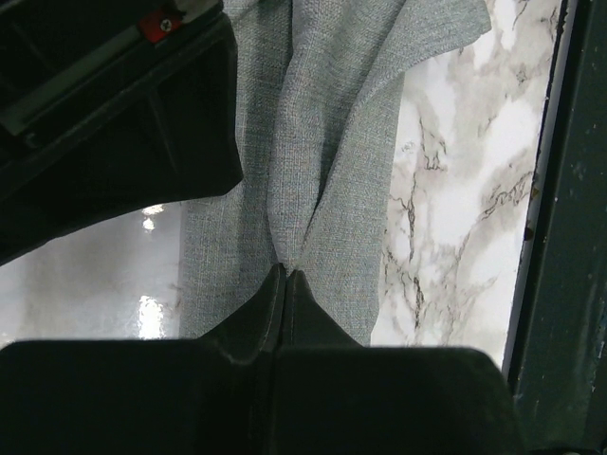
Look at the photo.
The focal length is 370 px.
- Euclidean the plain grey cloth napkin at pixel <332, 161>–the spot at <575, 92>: 0.18m
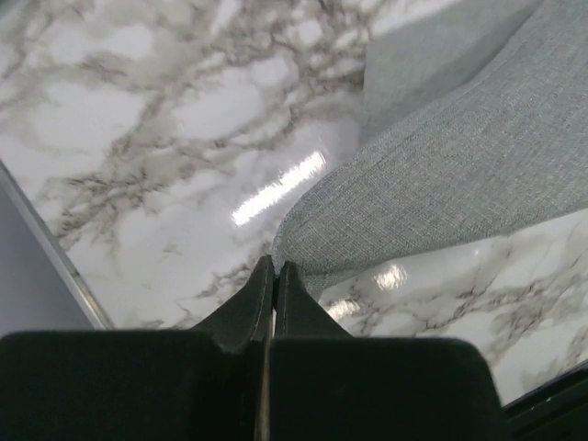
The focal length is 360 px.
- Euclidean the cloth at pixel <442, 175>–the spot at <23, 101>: 0.36m
